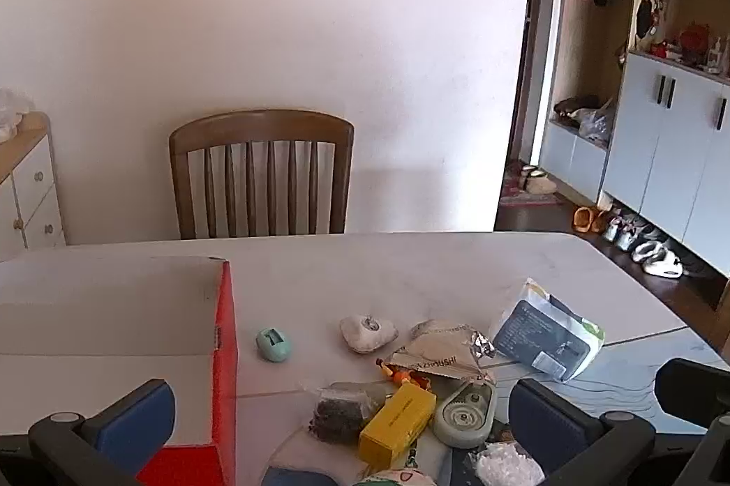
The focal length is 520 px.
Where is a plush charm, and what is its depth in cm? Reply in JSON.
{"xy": [366, 334], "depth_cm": 50.8}
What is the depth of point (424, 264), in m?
0.680
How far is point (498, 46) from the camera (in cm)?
134.0
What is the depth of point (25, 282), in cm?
43.4
